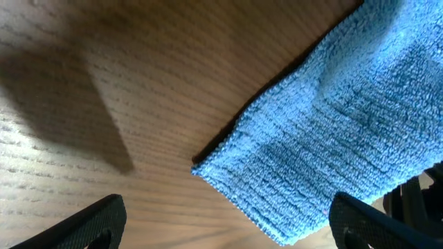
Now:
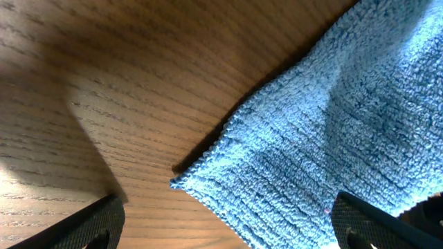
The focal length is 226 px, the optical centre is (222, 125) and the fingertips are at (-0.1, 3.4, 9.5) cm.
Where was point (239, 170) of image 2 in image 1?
[247, 160]
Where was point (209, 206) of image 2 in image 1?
[222, 192]
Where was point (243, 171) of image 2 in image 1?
[251, 161]
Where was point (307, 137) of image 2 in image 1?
[304, 132]
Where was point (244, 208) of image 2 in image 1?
[252, 192]
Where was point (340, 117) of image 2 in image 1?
[332, 114]
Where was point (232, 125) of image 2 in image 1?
[242, 121]
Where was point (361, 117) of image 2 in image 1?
[349, 114]
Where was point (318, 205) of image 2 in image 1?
[315, 188]
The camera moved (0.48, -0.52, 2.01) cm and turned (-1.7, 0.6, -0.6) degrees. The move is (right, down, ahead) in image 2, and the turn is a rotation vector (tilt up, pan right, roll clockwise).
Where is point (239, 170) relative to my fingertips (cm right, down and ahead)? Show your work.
Match in image 1: (247, 160)
Lens distortion: small
Corrected for the turn = (247, 160) rotated by (1.7, -0.6, 0.6) degrees = (244, 153)
Disparity in y = 153 − 170 = -17 px
Pixels from centre = 153 − 125 = 28 px
Depth = (focal length × move down − pixels from centre × move ahead) / disparity = (226 × (-0.52) − 28 × 2.01) / (-17) = (-117.52 − 56.28) / (-17) = -173.8 / (-17) = 10.2 cm
Right of the camera = (x − centre x) × depth / focal length = (239 − 222) × 10.2 / 226 = 0.8 cm
Down from the camera = (y − centre y) × depth / focal length = (170 − 125) × 10.2 / 226 = 2.0 cm
From the fingertips = (right, down, depth) − fingertips = (0.8, 2.0, 10.2) − (-0.1, 3.4, 9.5) = (0.9, -1.4, 0.7) cm
Is that point where the fingertips would close? maybe
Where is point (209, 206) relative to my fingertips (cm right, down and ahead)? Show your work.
Match in image 1: (222, 192)
Lens distortion: small
Corrected for the turn = (222, 192) rotated by (1.7, -0.6, 0.6) degrees = (219, 185)
Disparity in y = 185 − 206 = -21 px
Pixels from centre = 185 − 125 = 60 px
Depth = (focal length × move down − pixels from centre × move ahead) / disparity = (226 × (-0.52) − 60 × 2.01) / (-21) = (-117.52 − 120.6) / (-21) = -238.12 / (-21) = 11.3 cm
Right of the camera = (x − centre x) × depth / focal length = (209 − 222) × 11.3 / 226 = -0.7 cm
Down from the camera = (y − centre y) × depth / focal length = (206 − 125) × 11.3 / 226 = 4.1 cm
From the fingertips = (right, down, depth) − fingertips = (-0.7, 4.1, 11.3) − (-0.1, 3.4, 9.5) = (-0.6, 0.7, 1.8) cm
Is that point where the fingertips would close? maybe
